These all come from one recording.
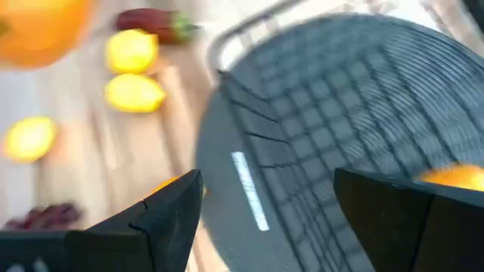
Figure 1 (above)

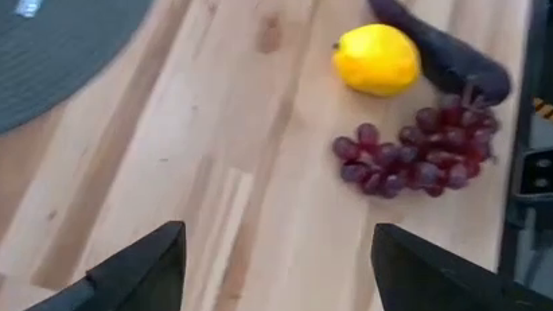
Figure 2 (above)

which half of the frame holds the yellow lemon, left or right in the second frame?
right
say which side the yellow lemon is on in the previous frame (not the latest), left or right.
left
